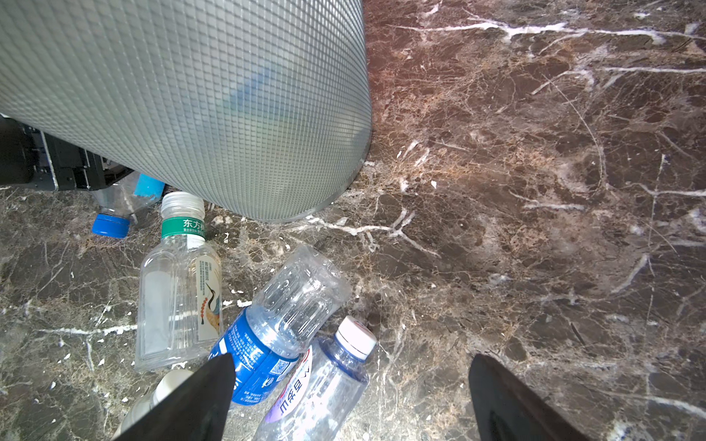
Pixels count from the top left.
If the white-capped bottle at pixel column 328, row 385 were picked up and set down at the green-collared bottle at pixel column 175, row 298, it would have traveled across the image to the left.
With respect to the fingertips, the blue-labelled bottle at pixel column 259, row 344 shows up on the left side of the frame.
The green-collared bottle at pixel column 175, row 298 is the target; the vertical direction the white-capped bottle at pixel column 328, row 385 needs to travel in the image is up.
